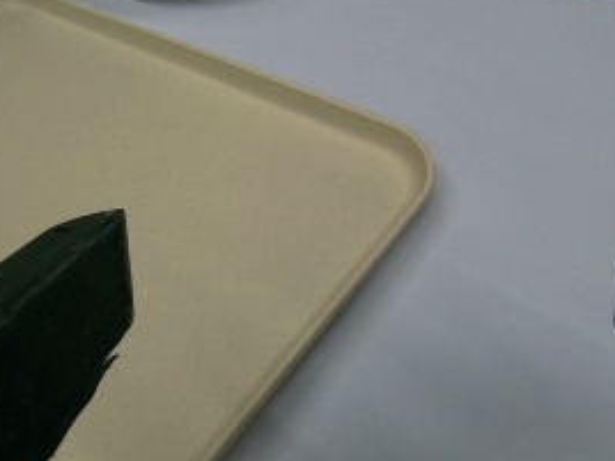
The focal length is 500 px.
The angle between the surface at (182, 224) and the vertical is 89 deg.
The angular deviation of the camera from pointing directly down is 40 deg.
